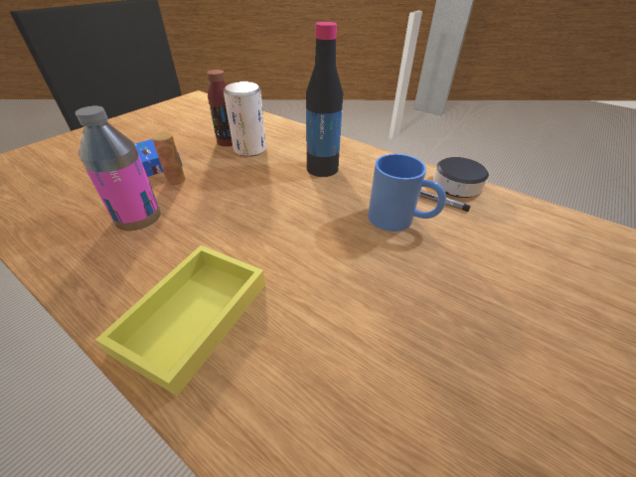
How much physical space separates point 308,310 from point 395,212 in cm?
18.8

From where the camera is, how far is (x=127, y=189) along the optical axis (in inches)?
17.04

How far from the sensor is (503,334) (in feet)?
1.16

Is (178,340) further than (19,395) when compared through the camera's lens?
No

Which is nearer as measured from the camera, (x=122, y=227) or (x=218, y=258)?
(x=218, y=258)

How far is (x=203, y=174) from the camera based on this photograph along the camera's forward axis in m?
0.59

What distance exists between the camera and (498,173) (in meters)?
2.45

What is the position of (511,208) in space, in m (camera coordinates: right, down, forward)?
(0.315, -0.049, 0.527)

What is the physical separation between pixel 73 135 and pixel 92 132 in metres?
0.41

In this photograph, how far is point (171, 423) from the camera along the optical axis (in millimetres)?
284

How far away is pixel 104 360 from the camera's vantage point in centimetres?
32.6

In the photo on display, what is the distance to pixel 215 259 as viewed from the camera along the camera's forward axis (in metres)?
0.40

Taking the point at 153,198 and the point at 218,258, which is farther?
the point at 153,198

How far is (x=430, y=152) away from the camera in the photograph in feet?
8.79

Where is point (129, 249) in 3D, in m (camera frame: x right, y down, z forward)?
(-0.258, 0.016, 0.443)

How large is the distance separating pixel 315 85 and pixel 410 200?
228mm

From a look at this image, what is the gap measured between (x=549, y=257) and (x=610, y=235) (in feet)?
0.42
